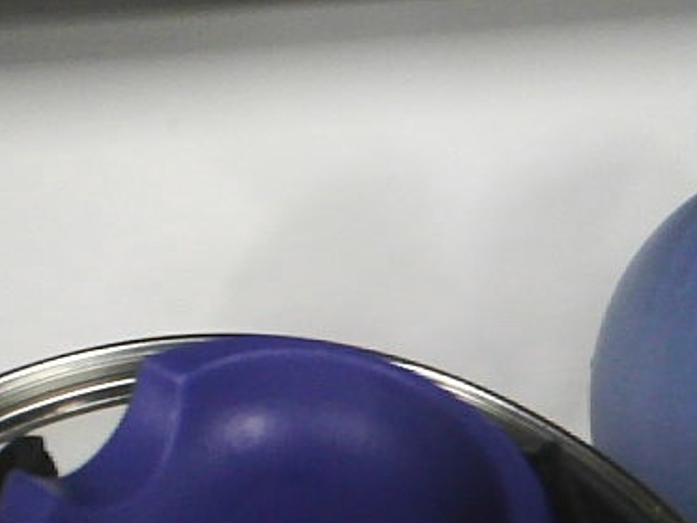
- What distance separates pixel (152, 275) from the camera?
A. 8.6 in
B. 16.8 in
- B
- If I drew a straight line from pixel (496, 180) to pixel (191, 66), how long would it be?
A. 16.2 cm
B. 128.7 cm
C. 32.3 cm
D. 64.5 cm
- A
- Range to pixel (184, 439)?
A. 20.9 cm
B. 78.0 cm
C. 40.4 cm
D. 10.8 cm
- D
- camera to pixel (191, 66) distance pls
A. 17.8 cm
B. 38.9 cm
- B
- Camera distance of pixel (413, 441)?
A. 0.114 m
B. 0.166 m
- A
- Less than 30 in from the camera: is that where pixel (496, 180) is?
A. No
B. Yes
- B
